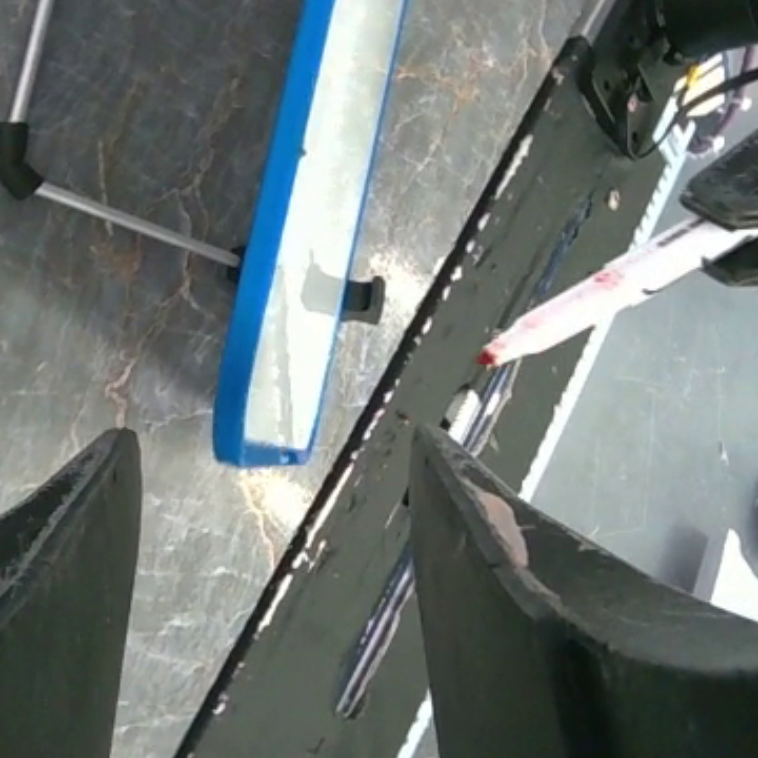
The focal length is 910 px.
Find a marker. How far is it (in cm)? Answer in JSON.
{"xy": [674, 255], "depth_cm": 17.7}
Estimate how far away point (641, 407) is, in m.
0.565
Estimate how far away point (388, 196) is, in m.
0.417
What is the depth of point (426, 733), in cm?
44.7
